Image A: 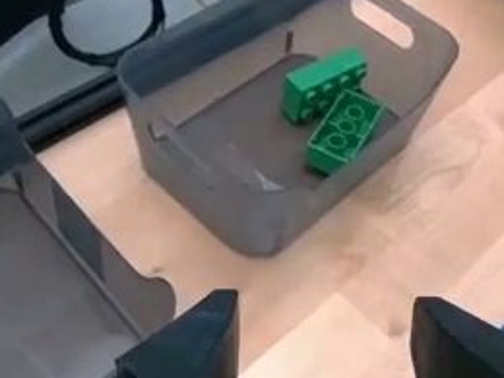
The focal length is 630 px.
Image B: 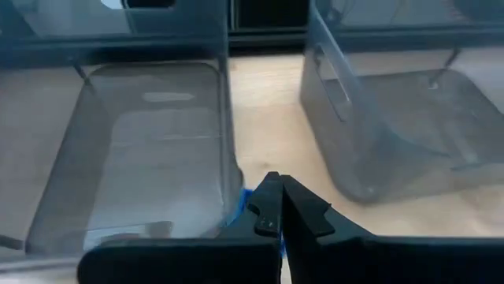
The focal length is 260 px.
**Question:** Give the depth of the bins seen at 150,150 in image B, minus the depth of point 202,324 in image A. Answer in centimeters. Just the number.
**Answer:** 10.4

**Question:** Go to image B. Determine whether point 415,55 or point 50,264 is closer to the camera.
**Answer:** point 50,264

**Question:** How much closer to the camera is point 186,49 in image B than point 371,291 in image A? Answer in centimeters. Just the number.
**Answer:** 15.2

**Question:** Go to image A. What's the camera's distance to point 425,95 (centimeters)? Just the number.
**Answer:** 41.4

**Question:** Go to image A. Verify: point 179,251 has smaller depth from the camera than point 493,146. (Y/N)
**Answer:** Y.

